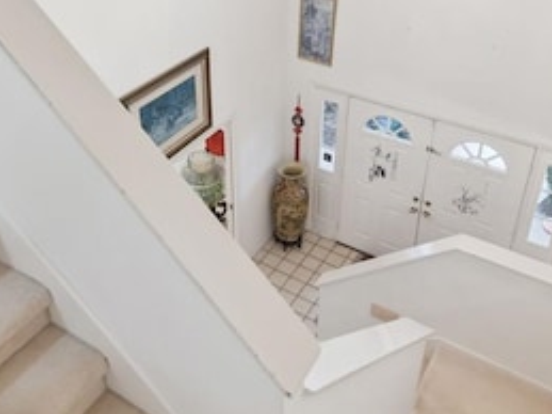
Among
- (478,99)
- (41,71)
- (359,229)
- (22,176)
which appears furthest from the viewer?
(359,229)

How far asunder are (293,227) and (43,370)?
458 cm

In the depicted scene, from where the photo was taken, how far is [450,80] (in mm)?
5069

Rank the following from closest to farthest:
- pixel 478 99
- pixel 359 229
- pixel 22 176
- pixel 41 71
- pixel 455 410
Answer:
pixel 41 71 → pixel 22 176 → pixel 455 410 → pixel 478 99 → pixel 359 229

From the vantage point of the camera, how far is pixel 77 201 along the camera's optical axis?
61.4 inches

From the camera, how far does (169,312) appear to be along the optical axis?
163cm

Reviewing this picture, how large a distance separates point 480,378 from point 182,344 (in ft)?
10.8

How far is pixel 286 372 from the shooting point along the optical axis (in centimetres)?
158

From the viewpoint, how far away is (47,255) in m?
1.83

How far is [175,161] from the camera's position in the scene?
4.89m

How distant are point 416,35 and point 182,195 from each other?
4.03 m

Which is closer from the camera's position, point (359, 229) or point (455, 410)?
point (455, 410)

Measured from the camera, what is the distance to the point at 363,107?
5.67 meters

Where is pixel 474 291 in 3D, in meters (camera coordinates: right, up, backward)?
(1.31, -0.52, -4.19)

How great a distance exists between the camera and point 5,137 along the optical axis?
5.21 feet

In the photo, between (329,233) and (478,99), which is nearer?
(478,99)

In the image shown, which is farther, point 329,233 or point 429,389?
point 329,233

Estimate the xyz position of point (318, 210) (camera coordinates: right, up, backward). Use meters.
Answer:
(0.45, 0.01, -6.61)

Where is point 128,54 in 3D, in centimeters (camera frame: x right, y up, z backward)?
(-99, 103, -386)

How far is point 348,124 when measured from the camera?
19.2 feet

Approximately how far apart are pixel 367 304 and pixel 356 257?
1.96 metres

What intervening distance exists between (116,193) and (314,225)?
5370 mm

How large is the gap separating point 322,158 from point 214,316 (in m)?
4.81
